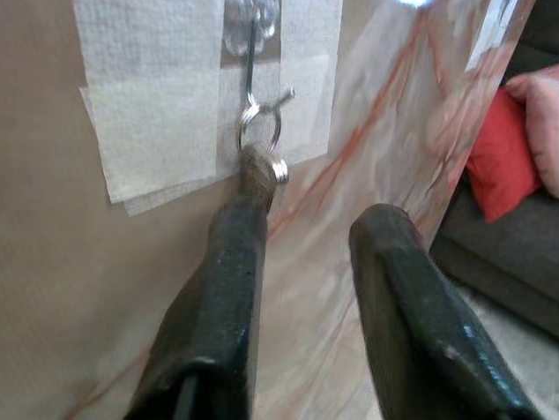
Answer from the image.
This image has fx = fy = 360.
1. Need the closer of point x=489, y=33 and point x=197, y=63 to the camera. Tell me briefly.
Looking at point x=489, y=33 and point x=197, y=63, what sits nearer the lens is point x=197, y=63.
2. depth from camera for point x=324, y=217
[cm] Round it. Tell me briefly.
The distance between the lens and point x=324, y=217 is 19 cm.
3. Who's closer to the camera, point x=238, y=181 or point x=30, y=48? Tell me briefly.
Weighing point x=238, y=181 against point x=30, y=48 for camera distance, the nearer is point x=30, y=48.
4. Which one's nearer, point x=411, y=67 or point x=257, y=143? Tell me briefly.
Between point x=411, y=67 and point x=257, y=143, the one more in the foreground is point x=257, y=143.
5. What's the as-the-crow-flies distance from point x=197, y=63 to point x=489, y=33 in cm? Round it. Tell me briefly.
Measured point to point, point x=197, y=63 and point x=489, y=33 are 29 cm apart.
